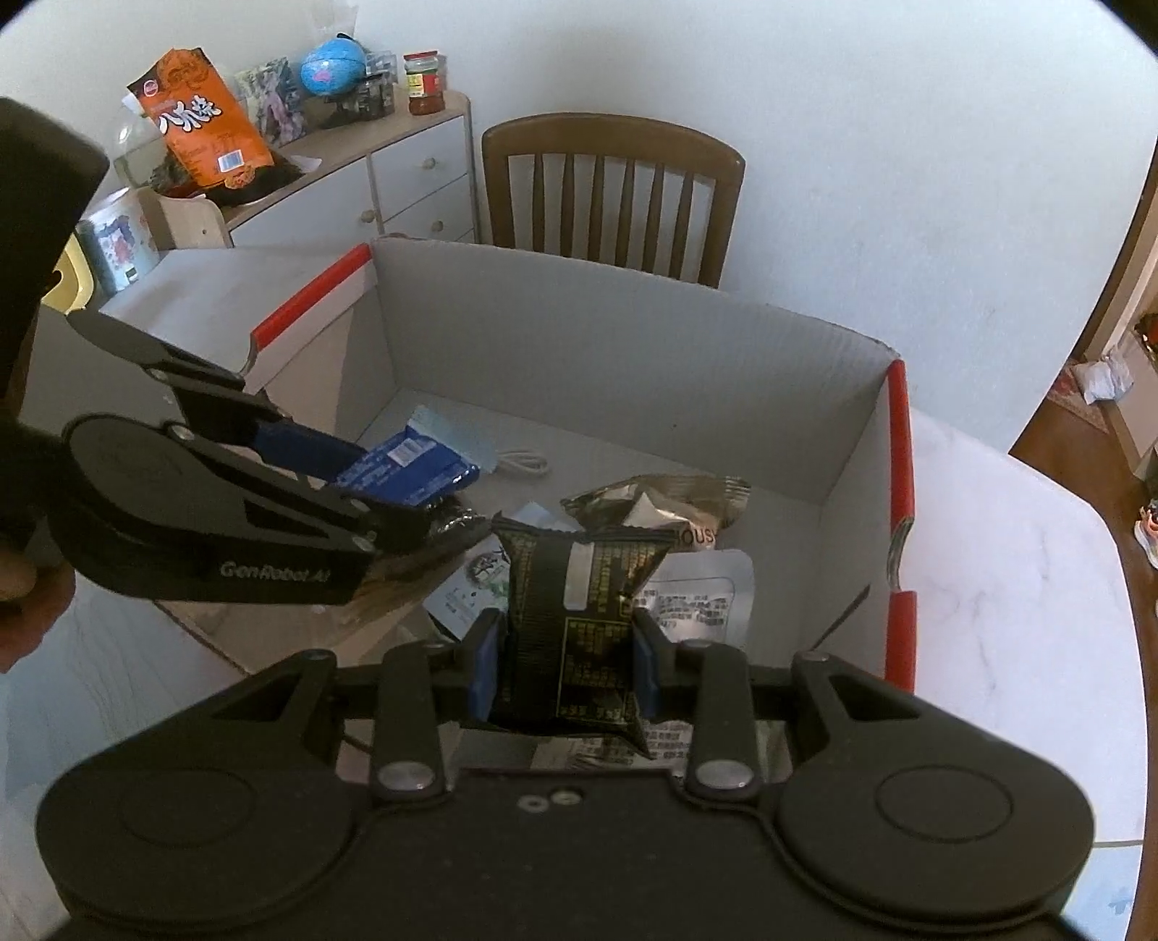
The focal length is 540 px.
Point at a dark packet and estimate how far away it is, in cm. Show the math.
Location: (564, 671)
Edge pixels: (558, 735), (583, 533)
Size in the image = √((583 − 558)² + (735 − 533)²) = 204 px
Physical size ≈ 5.2 cm
Distance from the camera = focal length × physical size ÷ size in the image = 540 × 5.2 ÷ 204 = 13.8 cm
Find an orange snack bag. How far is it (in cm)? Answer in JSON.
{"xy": [210, 132], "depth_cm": 45.5}
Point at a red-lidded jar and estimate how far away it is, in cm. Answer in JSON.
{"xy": [424, 83], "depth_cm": 78.3}
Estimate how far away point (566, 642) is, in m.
0.13
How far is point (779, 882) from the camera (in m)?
0.04
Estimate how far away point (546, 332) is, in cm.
26.8
